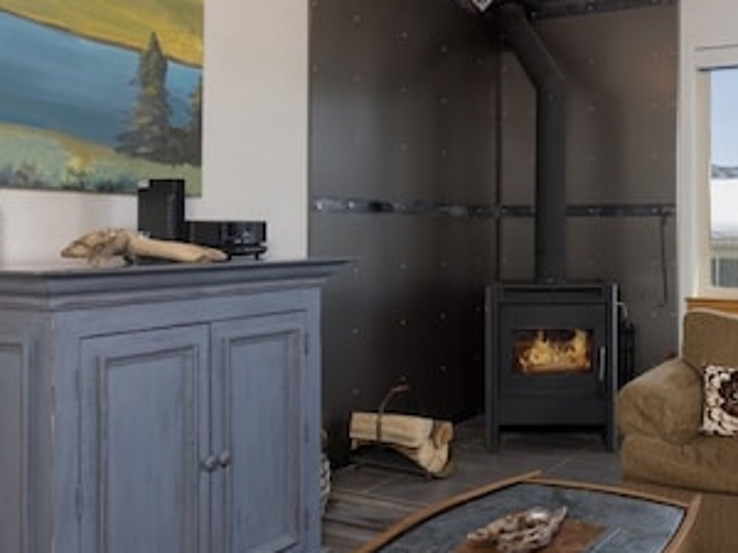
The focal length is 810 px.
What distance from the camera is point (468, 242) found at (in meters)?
5.04

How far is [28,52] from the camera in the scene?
9.01 feet

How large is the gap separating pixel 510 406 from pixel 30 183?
102 inches

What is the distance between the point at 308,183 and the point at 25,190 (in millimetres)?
1380

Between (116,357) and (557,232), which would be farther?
(557,232)

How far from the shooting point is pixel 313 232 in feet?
13.0

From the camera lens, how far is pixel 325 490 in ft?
11.5

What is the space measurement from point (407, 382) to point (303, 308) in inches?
66.9

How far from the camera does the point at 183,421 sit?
8.38 feet

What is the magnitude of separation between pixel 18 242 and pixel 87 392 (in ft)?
2.43

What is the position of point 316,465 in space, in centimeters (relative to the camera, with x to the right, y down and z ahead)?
(-17, 66, 300)

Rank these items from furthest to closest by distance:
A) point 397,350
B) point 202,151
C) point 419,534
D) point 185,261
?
point 397,350 → point 202,151 → point 185,261 → point 419,534

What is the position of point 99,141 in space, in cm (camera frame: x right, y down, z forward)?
(-89, -47, 298)

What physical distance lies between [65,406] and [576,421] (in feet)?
9.22

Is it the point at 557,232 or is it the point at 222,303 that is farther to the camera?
the point at 557,232

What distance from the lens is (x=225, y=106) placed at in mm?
3475

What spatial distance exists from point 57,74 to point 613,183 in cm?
317

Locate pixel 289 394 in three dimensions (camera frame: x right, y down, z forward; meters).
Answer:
(-0.25, 0.40, 2.92)

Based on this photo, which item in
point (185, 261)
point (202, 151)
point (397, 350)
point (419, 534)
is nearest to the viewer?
point (419, 534)

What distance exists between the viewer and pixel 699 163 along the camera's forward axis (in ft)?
15.3

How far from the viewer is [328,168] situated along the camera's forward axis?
4040 mm

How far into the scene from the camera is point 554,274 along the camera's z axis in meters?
4.47

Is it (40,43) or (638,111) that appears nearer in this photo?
(40,43)
